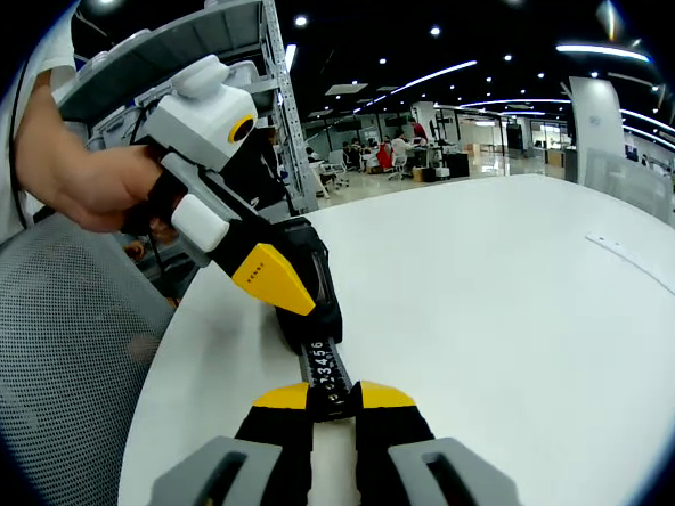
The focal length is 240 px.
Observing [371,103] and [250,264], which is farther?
[371,103]

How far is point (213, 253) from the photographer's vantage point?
12.8 centimetres

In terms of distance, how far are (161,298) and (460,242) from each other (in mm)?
396

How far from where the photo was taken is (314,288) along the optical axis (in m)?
0.16

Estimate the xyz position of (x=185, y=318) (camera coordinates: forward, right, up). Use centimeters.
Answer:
(23.5, -17.9, -7.4)

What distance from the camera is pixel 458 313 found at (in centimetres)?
16.7

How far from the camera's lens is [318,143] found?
5.57m

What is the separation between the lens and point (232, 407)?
124 mm

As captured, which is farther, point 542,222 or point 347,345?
point 542,222

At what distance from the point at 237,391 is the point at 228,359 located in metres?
0.04

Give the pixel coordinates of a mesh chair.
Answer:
(58, 364)

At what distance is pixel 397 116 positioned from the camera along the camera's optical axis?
5394mm

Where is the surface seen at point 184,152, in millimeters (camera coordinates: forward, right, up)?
(120, -95, 65)

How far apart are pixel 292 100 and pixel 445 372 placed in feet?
3.29

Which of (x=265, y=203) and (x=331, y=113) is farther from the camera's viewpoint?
(x=331, y=113)

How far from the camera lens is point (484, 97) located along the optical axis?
4648 mm

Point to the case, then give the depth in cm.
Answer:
(305, 274), 16.1 cm

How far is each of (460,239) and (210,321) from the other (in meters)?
0.31

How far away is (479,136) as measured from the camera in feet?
15.89
